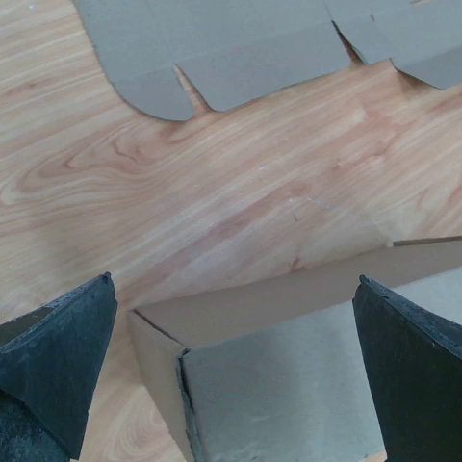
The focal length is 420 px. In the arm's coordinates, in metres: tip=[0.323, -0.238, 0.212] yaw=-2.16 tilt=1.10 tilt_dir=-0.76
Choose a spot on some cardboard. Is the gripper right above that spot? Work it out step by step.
Cardboard: pixel (249, 47)
Going straight down, the gripper lands at: (153, 298)
Offset right in the image ≈ 0.078 m
Offset up in the image ≈ 0.236 m
Image right, in the arm's axes = (cos(yaw), sin(yaw)) = (cos(-2.16), sin(-2.16)) = (-0.556, -0.831)
Image up, in the arm's axes = (-sin(yaw), cos(yaw)) = (0.831, -0.556)
Move = offset right × image right + offset up × image up = 0.078 × (-0.556, -0.831) + 0.236 × (0.831, -0.556) = (0.153, -0.196) m
New position = tip + move = (0.323, -0.238) + (0.153, -0.196) = (0.476, -0.434) m
Length of the move = √(0.153² + (-0.196)²) = 0.249 m
Lined up (within 0.02 m)? 0.249 ≥ 0.02, so no
